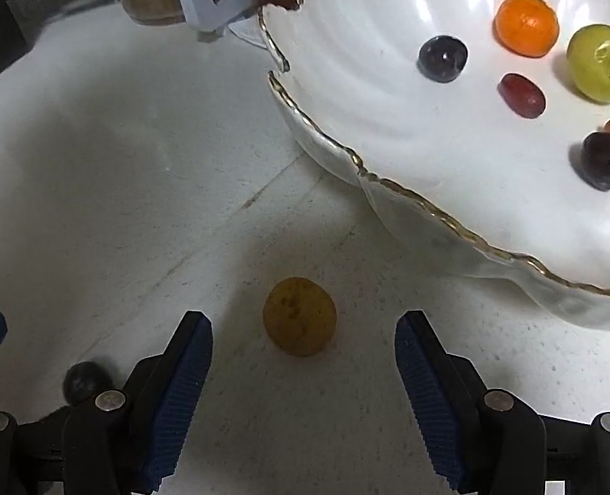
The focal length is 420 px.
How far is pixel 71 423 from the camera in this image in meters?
0.07

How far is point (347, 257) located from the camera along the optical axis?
17.4cm

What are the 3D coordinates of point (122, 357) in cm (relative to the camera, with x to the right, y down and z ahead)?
(-7.5, 4.7, 15.8)

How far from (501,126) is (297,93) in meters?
0.12

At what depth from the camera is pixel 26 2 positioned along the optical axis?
41.5 cm

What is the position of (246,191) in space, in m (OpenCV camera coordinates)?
(-0.029, -0.027, 0.201)

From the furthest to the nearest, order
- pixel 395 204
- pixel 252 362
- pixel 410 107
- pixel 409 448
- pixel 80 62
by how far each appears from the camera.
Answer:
1. pixel 80 62
2. pixel 410 107
3. pixel 252 362
4. pixel 409 448
5. pixel 395 204

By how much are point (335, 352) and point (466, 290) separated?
0.189ft

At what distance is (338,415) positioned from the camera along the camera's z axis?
13.8 centimetres

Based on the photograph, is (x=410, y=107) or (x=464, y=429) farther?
(x=410, y=107)

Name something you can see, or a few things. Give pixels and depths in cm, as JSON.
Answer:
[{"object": "green fruit", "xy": [602, 61], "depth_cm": 17.4}, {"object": "orange fruit", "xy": [526, 24], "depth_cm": 21.3}, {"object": "white scalloped bowl", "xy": [431, 174], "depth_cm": 18.1}, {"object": "tan round fruit", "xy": [298, 315], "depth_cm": 13.7}]

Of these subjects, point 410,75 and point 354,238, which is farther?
point 410,75

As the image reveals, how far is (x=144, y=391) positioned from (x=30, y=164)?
0.781ft

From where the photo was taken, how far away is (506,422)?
7.1cm

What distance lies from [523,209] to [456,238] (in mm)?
97

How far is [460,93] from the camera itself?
0.21 meters

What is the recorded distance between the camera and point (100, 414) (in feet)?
0.24

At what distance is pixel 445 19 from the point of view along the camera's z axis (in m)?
0.24
